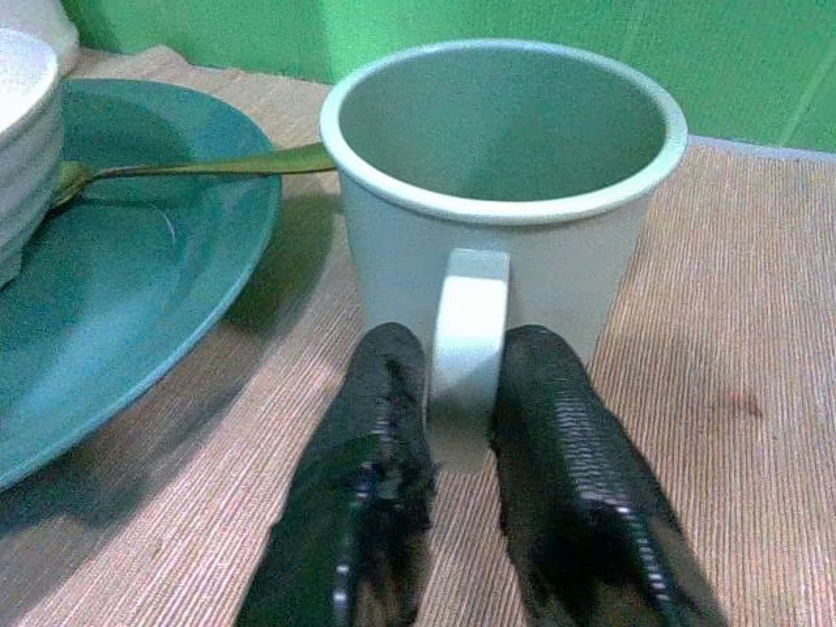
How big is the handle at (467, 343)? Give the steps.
True span ~ 4.1 cm
Opposite edges: (452, 468), (479, 250)
Apparent span = sqrt((479 - 452)**2 + (468 - 250)**2) = 220 px
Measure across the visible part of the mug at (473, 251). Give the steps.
True span ~ 7.0 cm
Opposite edges: (358, 278), (646, 212)
Apparent span = sqrt((646 - 358)**2 + (278 - 212)**2) = 295 px
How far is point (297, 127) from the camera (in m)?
0.270
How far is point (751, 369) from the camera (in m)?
0.164
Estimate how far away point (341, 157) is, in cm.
10.7
